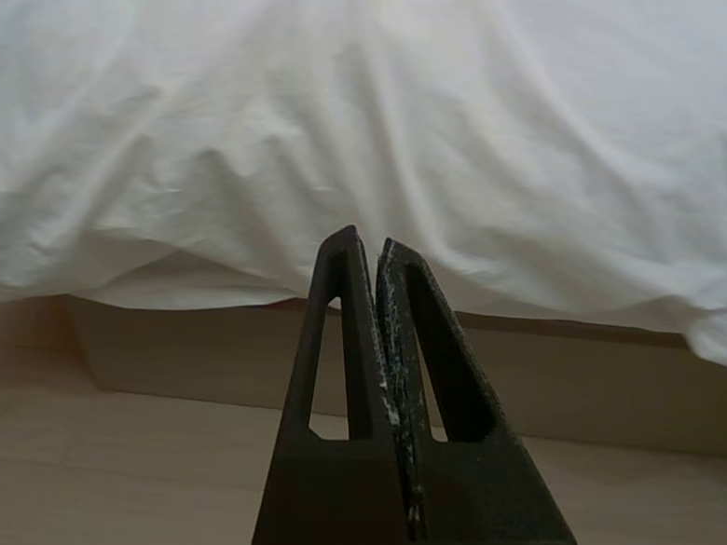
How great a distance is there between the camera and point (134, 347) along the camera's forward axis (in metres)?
0.826

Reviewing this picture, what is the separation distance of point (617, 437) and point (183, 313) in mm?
623

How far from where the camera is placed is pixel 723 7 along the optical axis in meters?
0.463

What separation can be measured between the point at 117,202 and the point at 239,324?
32.5 centimetres

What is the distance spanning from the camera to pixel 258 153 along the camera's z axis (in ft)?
1.491

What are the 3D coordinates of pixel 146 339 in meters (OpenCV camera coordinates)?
(-0.297, 0.092, 0.809)

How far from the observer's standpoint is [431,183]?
18.27 inches

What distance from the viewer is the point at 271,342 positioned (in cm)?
78.6

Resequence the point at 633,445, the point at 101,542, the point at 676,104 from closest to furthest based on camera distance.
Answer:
the point at 676,104 → the point at 101,542 → the point at 633,445

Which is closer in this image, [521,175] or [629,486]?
[521,175]

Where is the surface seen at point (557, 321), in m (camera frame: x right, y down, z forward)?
(0.218, 0.056, 0.696)

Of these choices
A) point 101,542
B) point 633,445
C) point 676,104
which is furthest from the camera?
point 633,445

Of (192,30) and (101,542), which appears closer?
(192,30)

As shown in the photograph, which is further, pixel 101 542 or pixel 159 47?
pixel 101 542

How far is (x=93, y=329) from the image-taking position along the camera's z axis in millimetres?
801

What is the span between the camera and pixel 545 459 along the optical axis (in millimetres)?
854

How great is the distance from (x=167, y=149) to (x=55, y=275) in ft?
0.574

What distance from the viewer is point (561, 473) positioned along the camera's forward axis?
840 mm

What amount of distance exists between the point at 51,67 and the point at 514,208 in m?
0.375

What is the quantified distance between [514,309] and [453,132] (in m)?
0.174

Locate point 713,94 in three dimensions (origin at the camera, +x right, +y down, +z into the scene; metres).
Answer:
(0.244, -0.124, 0.438)

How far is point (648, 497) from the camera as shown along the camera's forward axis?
32.52 inches

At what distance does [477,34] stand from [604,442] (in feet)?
2.126
